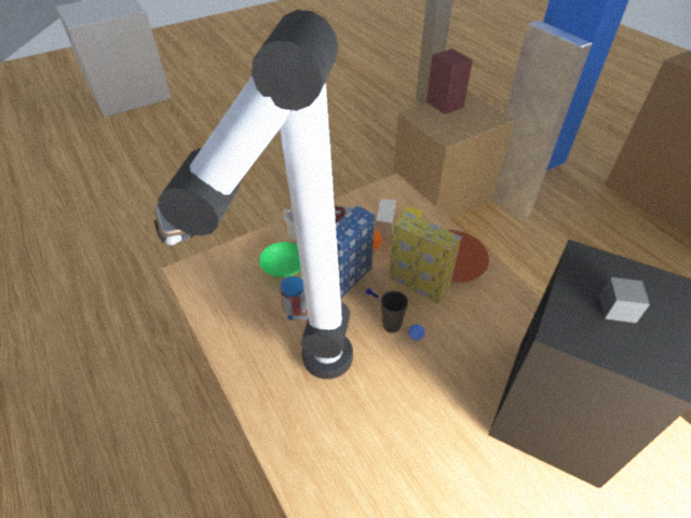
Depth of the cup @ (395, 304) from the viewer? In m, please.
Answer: 1.31
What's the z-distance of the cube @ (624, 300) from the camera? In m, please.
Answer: 0.83
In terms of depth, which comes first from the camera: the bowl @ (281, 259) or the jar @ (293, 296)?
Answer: jar
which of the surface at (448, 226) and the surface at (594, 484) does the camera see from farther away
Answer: surface at (448, 226)
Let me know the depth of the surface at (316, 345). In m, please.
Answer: 1.13
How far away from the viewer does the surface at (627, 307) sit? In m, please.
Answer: 0.84
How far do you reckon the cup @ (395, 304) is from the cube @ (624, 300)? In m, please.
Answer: 0.59
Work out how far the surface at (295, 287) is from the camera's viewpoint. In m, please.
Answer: 1.30
